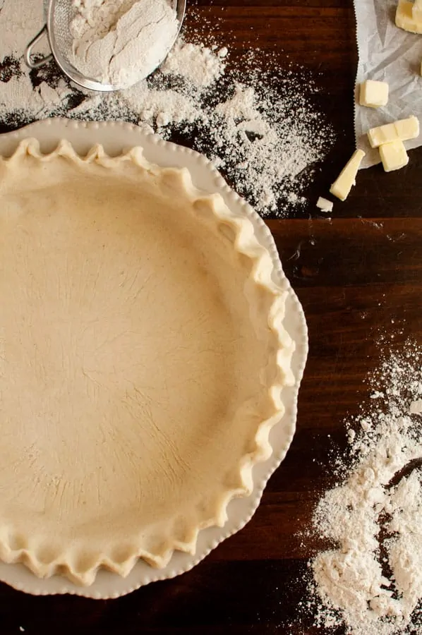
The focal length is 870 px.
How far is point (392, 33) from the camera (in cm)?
56.3
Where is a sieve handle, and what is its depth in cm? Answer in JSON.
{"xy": [30, 53], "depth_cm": 55.0}
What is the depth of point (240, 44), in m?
0.560
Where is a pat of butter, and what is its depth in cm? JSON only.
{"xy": [347, 176], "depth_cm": 56.0}
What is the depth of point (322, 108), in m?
0.565
